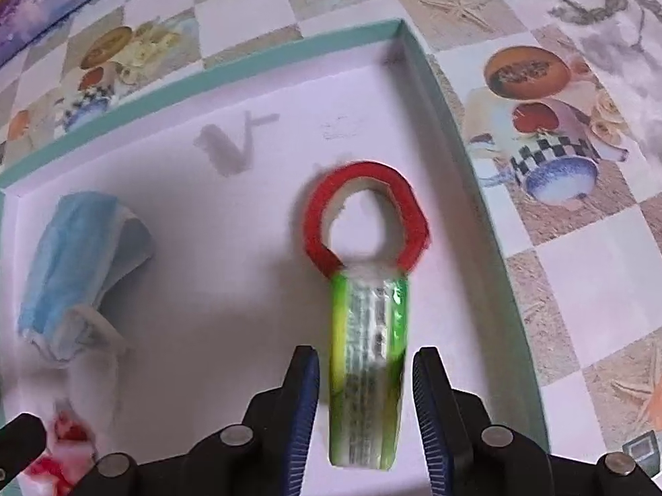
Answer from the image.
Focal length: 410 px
If the blue face mask at <93, 240> and the green packet at <371, 298> were packed in a box in reverse order from how the photo shows them, which side would the green packet at <371, 298> be on, right or left?
Options: left | right
left
Suppose a robot drags the blue face mask at <93, 240> a little to the left. Relative to the image, is that away from the centre or toward the centre?
Options: toward the centre | away from the centre
away from the centre
Would the blue face mask at <93, 240> need a longer hook than the green packet at <371, 298> to pull it in to the camera?
Options: yes | no
yes
When handing tools across in bottom-to-top image order, which of the green packet at <371, 298> or the red tape roll at <340, 183> passes over last?
Options: the green packet | the red tape roll
the red tape roll
If a gradient fades the image to black at its top edge, which of the green packet at <371, 298> or the red tape roll at <340, 183> would be dimmed more?
Options: the green packet | the red tape roll
the red tape roll
